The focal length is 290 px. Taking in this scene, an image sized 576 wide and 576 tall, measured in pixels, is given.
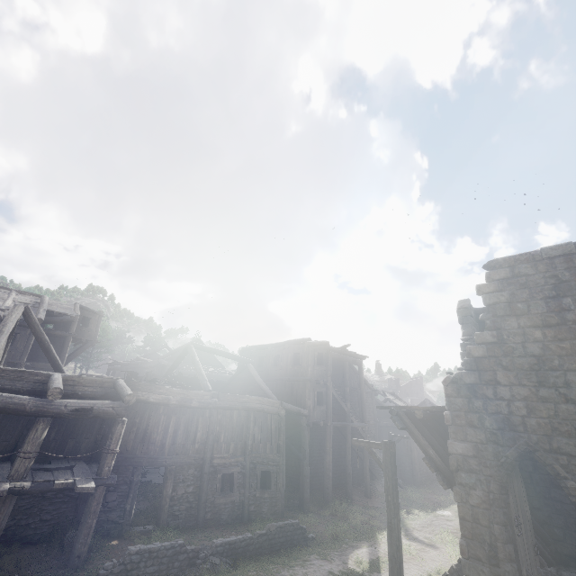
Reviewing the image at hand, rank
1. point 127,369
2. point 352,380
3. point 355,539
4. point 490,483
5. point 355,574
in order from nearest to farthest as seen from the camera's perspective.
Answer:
point 490,483, point 355,574, point 355,539, point 352,380, point 127,369

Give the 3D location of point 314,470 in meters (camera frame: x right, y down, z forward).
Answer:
(1.99, 13.69, 21.64)

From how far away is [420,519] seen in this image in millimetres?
18156

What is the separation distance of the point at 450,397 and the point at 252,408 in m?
10.8

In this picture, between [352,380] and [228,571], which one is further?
[352,380]

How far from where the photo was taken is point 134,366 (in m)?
35.2

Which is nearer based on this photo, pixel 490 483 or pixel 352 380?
pixel 490 483

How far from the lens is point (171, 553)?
9336 mm

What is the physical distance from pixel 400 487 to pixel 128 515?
2298cm

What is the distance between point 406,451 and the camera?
2828cm

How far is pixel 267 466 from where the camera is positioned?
16172 millimetres

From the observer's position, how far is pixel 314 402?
809 inches

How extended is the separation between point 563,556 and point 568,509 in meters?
1.56

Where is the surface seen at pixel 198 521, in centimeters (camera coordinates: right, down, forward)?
(-409, 1066, 1315)

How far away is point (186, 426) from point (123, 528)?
4.15 m

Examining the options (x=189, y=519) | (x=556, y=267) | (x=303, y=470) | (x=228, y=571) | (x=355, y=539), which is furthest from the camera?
(x=303, y=470)

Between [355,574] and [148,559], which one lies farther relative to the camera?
[355,574]

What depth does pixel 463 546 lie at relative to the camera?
318 inches

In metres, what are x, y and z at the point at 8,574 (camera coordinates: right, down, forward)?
(-7.81, 8.01, 8.05)

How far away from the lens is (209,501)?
45.1 ft

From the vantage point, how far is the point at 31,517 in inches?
391

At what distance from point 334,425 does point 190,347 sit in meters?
11.8

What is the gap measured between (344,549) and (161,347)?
114 ft
